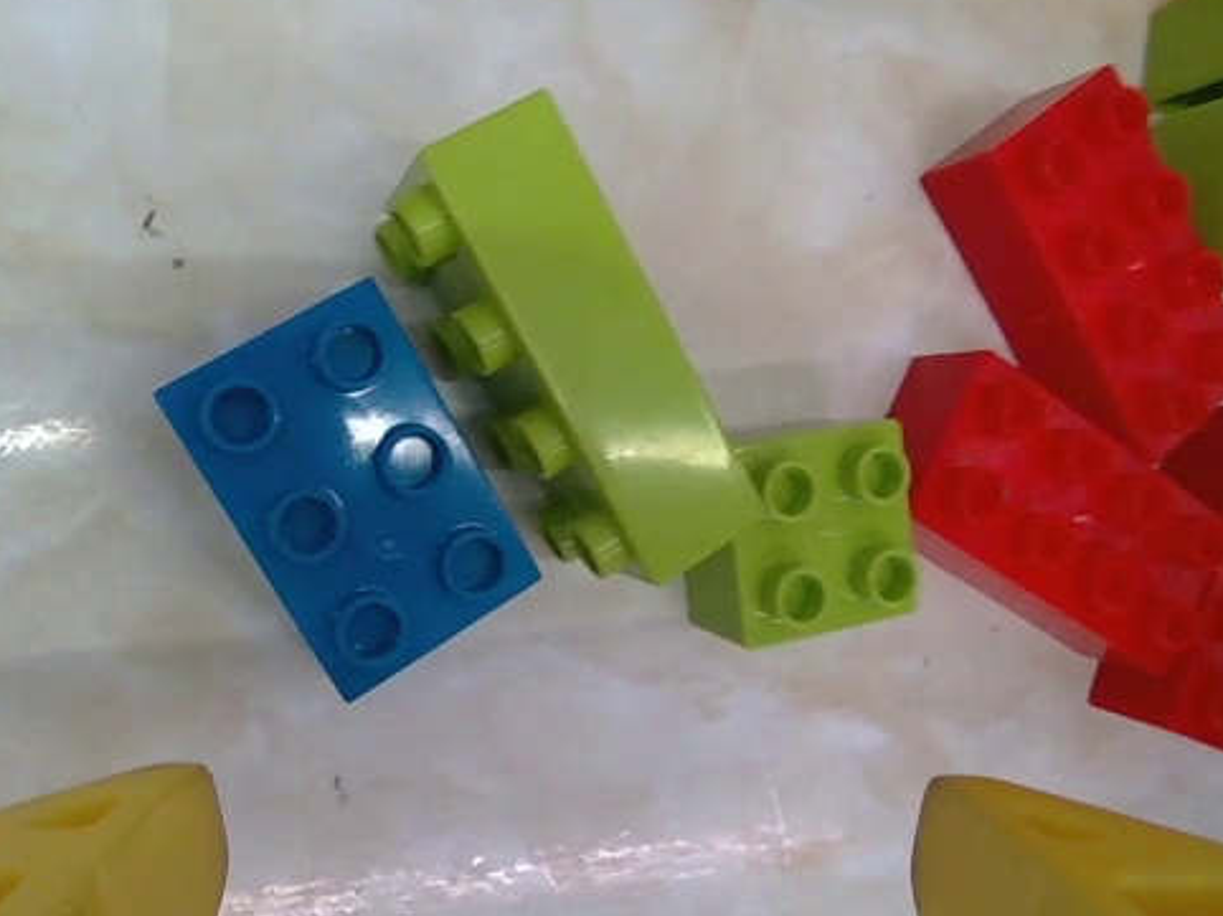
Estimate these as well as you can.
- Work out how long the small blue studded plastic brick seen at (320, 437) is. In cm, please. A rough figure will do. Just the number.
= 5
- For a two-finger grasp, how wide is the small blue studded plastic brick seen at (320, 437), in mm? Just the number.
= 30
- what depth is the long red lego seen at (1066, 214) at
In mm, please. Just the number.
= 167
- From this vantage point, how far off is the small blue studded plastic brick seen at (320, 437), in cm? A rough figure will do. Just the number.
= 13
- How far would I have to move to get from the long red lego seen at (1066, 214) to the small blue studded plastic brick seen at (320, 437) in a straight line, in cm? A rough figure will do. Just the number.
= 13
